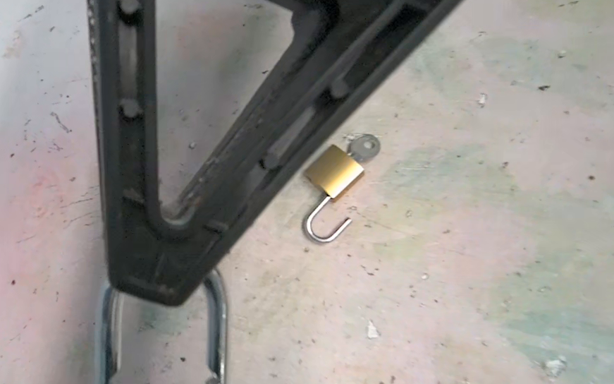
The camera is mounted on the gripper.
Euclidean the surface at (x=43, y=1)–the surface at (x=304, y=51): 36.8 cm
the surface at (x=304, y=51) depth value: 9.9 cm
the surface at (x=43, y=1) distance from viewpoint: 36.3 cm
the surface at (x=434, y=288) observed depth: 23.1 cm
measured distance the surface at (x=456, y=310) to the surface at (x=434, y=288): 1.1 cm
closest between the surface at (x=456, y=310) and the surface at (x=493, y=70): the surface at (x=456, y=310)
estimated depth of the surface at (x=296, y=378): 22.5 cm
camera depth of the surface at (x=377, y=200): 24.9 cm
